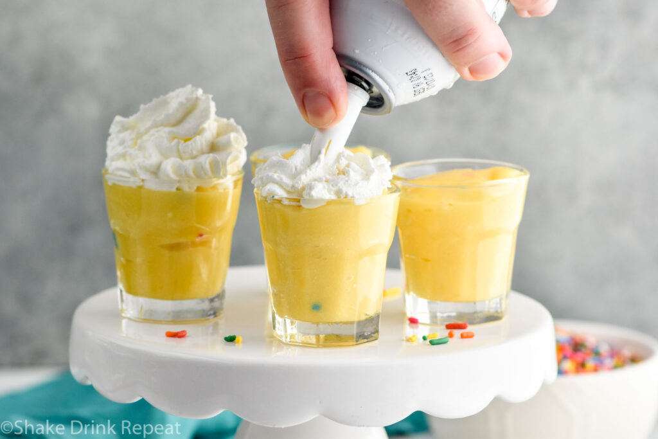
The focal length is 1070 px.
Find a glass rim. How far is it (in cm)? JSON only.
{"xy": [328, 200], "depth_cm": 36.6}
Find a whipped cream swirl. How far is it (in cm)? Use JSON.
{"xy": [173, 143], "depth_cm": 41.2}
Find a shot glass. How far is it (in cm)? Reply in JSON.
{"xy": [459, 236], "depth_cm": 41.2}
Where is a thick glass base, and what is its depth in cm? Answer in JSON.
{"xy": [326, 331], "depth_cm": 38.3}
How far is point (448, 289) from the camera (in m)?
0.416
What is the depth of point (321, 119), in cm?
37.3
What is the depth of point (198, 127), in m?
0.422
